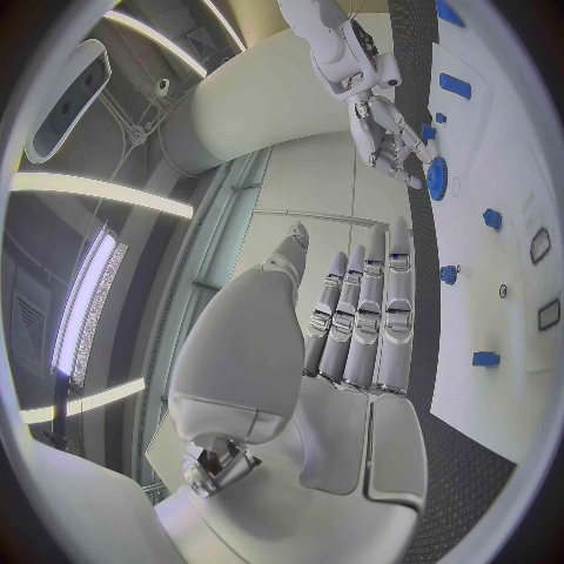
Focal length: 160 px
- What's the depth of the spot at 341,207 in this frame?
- It's 110.7 cm away.
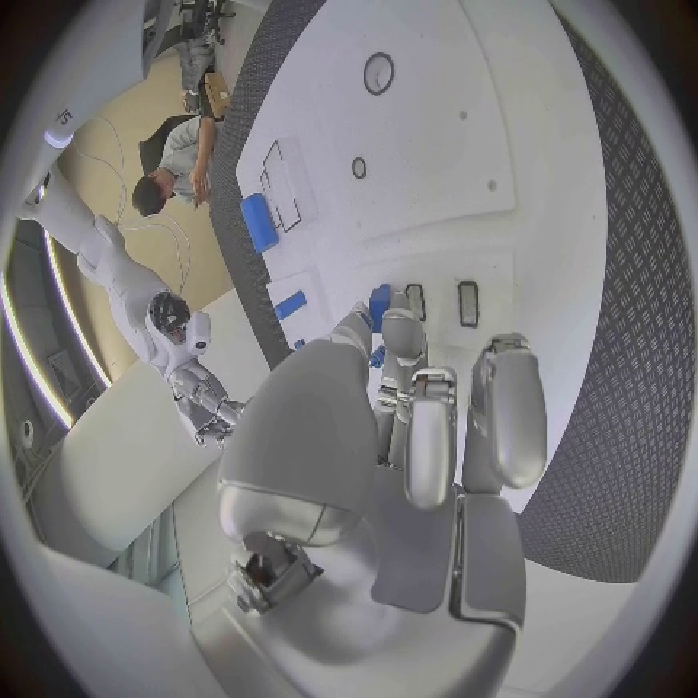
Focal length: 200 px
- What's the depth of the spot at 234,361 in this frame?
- It's 133.1 cm away.
